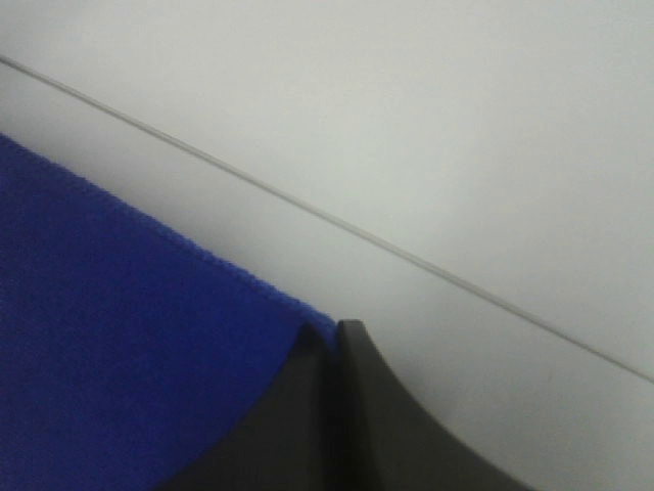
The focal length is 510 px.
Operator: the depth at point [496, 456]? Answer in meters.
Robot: 0.191 m
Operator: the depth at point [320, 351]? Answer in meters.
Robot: 0.101 m
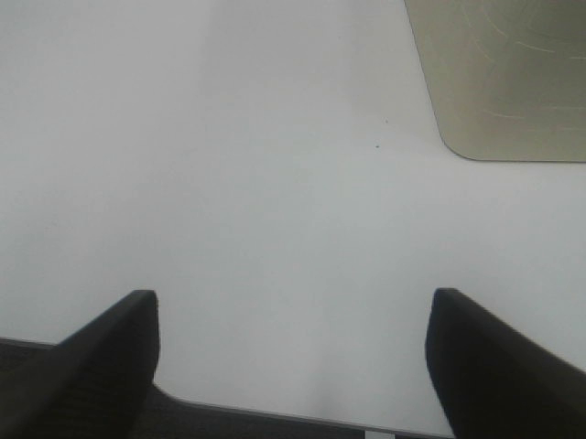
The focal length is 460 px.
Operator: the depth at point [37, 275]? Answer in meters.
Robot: 0.352 m
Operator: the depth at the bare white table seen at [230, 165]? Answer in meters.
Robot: 0.414 m
